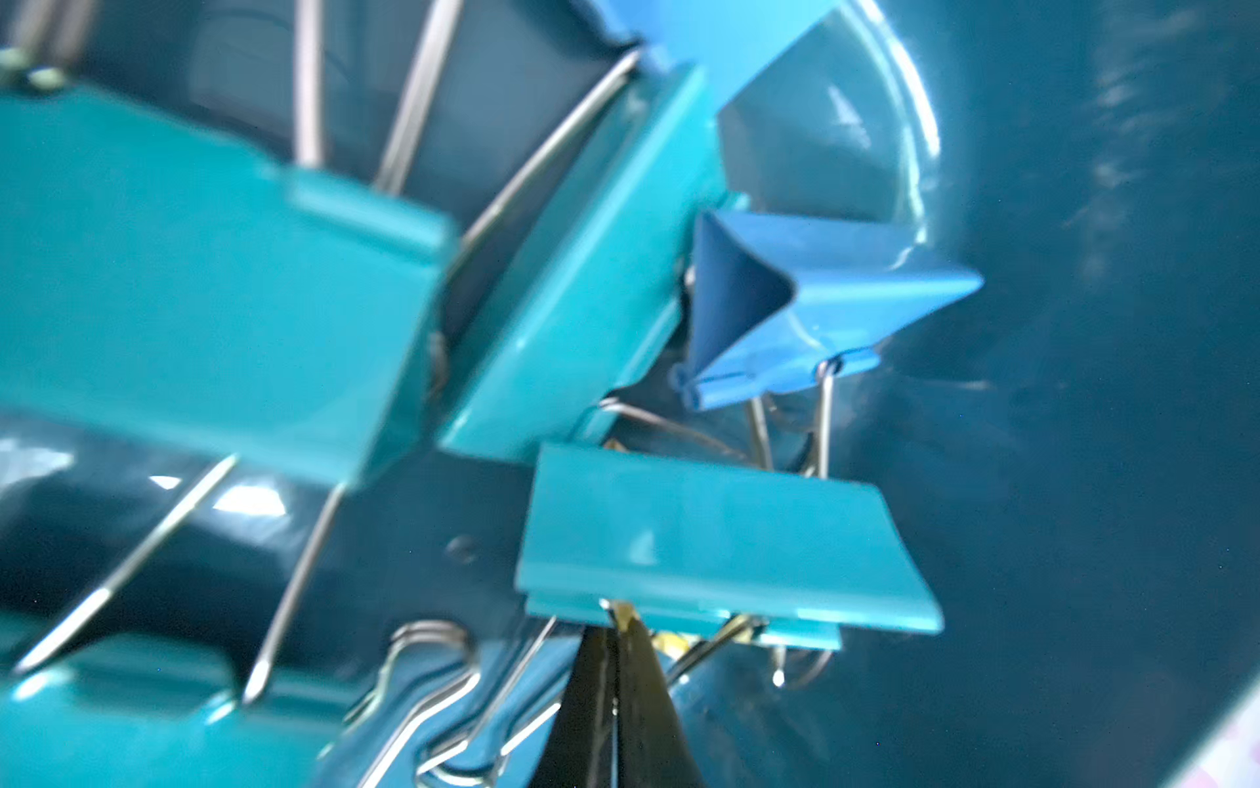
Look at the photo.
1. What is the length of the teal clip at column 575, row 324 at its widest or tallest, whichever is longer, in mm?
57 millimetres.
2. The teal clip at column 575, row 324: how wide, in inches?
1.1 inches.
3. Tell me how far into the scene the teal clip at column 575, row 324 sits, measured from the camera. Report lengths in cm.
6.5 centimetres.
